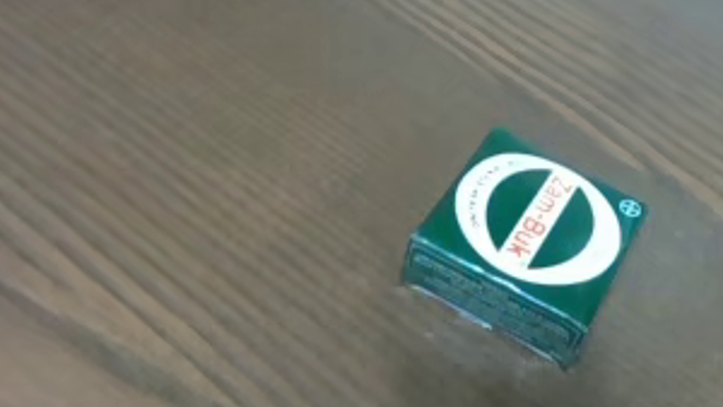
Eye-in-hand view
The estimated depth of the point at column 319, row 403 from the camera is 23.0 centimetres.
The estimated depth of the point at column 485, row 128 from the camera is 31.8 centimetres.
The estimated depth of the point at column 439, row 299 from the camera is 25.8 centimetres.
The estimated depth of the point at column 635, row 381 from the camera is 24.3 centimetres.
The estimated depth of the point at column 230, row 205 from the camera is 27.8 centimetres.
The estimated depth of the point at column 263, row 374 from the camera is 23.5 centimetres.
